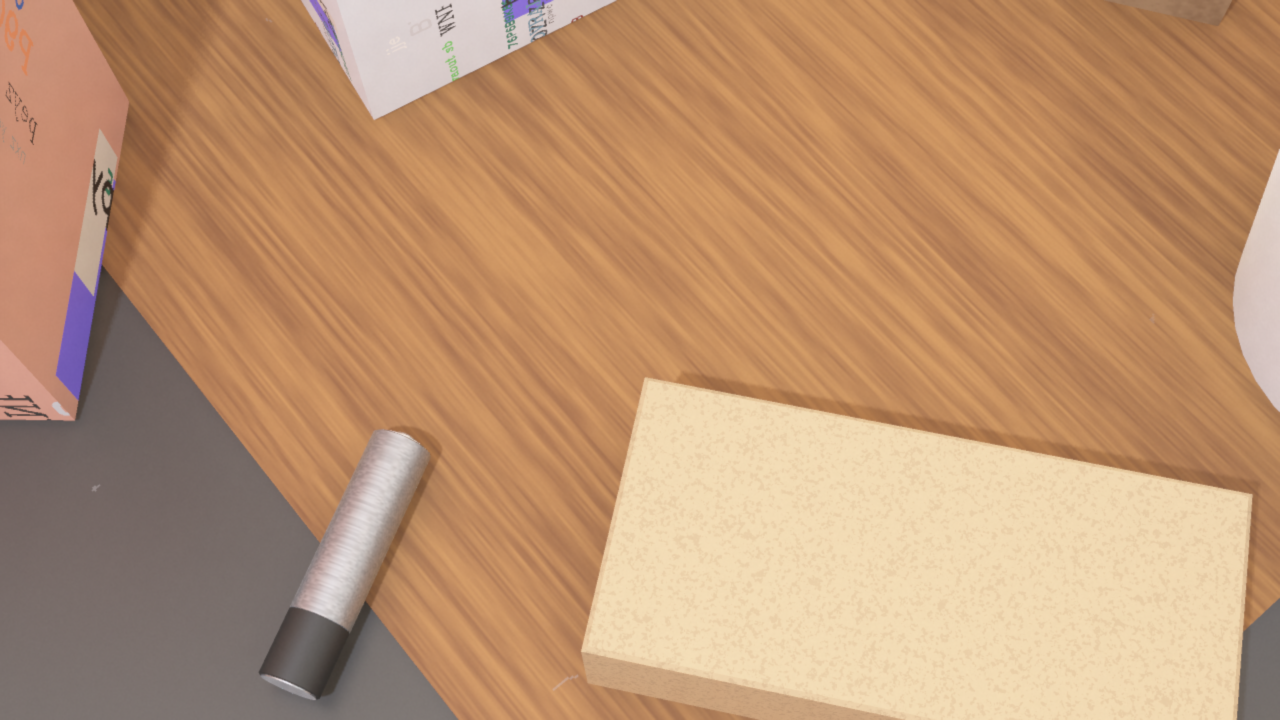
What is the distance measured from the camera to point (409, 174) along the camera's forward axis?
0.298 meters

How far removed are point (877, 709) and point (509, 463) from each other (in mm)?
77

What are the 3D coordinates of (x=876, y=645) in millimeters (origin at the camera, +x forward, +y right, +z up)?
(238, 35, -42)

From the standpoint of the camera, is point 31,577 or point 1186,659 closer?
point 1186,659

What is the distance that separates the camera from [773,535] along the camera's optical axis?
0.805 ft

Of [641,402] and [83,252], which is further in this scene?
[83,252]

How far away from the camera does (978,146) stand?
0.299 meters

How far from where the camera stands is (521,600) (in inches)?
10.47

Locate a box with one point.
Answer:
[907, 574]

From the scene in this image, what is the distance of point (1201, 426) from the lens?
27.6 centimetres

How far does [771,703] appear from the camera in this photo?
244 mm

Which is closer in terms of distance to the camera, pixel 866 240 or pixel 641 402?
pixel 641 402

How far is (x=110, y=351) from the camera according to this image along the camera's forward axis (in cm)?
28.6

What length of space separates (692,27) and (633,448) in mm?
98

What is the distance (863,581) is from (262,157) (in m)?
0.138

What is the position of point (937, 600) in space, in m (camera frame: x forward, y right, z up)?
(0.241, 0.044, -0.036)

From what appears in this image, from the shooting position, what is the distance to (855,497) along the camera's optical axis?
248mm

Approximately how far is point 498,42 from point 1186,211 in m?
0.130
